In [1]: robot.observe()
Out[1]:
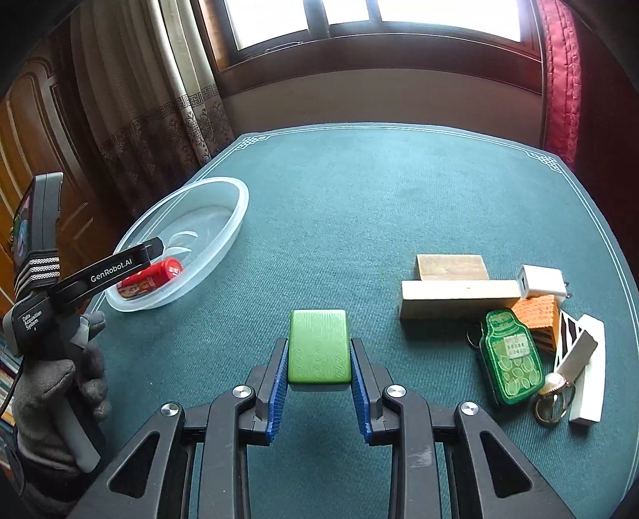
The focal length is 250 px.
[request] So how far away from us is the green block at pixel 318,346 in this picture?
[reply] 11.1 cm, roughly.
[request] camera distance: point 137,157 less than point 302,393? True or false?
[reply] False
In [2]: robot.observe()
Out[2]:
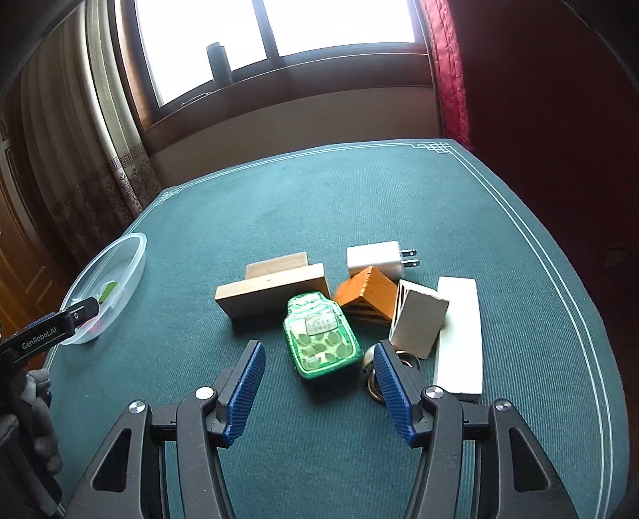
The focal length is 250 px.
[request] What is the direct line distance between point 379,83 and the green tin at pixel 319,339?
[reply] Around 72.4 cm.
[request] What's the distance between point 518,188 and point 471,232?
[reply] Best guess: 39.2 cm.
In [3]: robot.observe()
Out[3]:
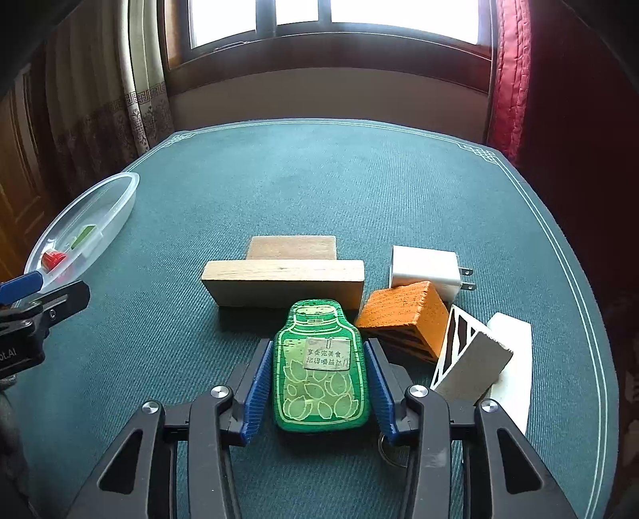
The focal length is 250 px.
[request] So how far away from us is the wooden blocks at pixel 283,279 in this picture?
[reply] 12.3 cm from the camera.
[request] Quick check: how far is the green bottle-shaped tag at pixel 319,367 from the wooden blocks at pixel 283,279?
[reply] approx 4.7 cm
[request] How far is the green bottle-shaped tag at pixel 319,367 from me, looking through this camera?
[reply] Around 10.2 cm.
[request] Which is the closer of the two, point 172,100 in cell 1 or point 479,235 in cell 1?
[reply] Looks like point 479,235 in cell 1.
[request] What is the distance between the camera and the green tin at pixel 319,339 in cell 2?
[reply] Roughly 15.3 cm.
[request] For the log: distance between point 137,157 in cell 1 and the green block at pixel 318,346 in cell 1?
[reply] Around 105.3 cm.
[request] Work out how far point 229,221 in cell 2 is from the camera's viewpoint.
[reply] I'd estimate 33.0 cm.
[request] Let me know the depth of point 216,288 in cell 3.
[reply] It's 13.1 cm away.
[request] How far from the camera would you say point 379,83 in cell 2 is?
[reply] I'd estimate 52.0 cm.
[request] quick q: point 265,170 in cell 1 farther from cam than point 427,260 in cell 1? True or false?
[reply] True
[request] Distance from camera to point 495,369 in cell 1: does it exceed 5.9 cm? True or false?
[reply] True
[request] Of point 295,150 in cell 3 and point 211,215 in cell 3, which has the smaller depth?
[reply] That would be point 211,215 in cell 3.
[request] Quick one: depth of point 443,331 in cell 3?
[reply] Its depth is about 11.9 cm.
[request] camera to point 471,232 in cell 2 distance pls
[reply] Close to 21.9 cm.
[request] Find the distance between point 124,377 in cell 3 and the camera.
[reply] It's roughly 11.3 cm from the lens.
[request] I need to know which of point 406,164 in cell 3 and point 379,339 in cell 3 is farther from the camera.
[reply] Point 406,164 in cell 3, by depth.
